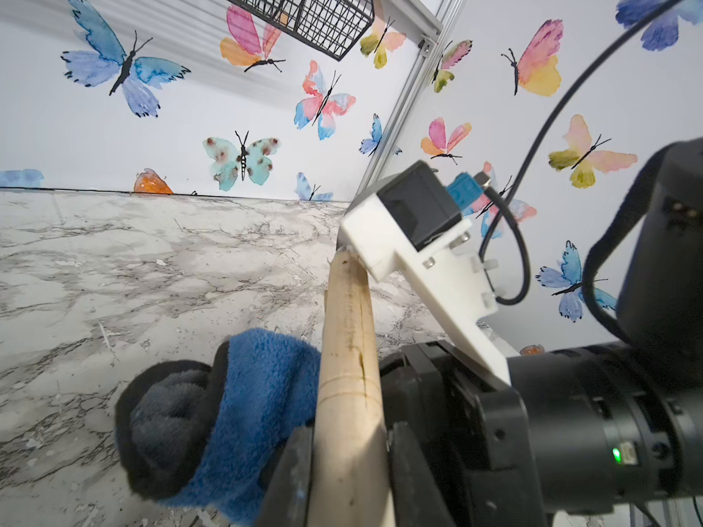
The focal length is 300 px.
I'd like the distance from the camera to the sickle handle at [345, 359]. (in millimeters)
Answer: 103 millimeters or so.
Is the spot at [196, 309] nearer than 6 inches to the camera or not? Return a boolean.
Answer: False
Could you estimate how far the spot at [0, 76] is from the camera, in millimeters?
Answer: I'd say 313 millimeters.
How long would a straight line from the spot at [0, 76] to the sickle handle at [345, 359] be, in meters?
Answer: Roughly 0.481 meters in a straight line.
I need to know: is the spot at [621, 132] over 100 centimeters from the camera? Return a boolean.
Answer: False
